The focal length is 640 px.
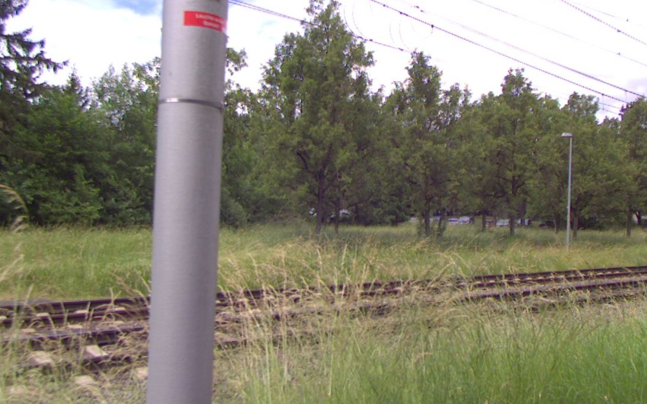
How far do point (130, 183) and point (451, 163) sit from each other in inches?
632

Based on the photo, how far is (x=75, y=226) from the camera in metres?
24.5

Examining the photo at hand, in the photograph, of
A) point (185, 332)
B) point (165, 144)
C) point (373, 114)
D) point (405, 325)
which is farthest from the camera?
point (165, 144)

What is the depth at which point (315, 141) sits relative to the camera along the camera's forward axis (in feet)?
86.7

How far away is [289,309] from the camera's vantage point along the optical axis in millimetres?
11167

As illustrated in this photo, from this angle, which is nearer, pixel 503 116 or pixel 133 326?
pixel 133 326

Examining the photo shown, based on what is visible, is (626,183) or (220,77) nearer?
(220,77)

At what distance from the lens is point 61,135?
29.6 metres

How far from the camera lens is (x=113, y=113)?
32519 millimetres

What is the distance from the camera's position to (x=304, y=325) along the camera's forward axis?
9779mm

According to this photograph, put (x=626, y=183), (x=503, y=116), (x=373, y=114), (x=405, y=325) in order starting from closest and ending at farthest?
(x=405, y=325)
(x=373, y=114)
(x=503, y=116)
(x=626, y=183)

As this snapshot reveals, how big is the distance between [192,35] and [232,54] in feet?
0.56

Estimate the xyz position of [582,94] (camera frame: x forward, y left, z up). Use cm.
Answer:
(4188, -1678, 671)

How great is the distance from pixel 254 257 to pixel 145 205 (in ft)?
59.5

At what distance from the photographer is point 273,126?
25.3 metres

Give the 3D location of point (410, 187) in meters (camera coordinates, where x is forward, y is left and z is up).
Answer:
(34.50, -4.65, 0.72)

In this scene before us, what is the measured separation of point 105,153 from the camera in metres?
30.5

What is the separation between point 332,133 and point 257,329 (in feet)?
54.7

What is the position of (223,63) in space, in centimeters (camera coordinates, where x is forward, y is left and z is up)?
(226, 35, 47)

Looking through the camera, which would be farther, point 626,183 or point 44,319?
point 626,183

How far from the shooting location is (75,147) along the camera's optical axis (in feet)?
98.1

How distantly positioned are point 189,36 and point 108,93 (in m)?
33.1

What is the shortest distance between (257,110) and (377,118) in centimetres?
499
